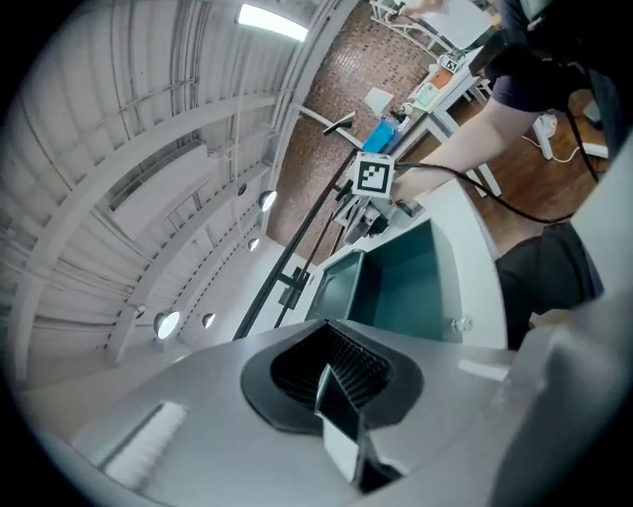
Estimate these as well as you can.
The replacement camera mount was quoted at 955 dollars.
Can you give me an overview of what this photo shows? It is a tilted fisheye view of a large room with a white arched ceiling, hanging lights and a brick wall. A person's arm reaches in near a device with a black and white square marker, beside a dark green bin or basin set in a white surface. White tables and a wooden floor can be seen in the background.
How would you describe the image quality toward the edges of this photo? The edges are strongly curved by a fisheye lens and fade to black in the corners.
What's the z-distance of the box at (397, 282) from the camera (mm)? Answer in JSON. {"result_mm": 207}
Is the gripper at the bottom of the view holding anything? No clearly visible object
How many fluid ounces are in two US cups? Two US cups equal 16 US fluid ounces.
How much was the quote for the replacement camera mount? 955 dollars
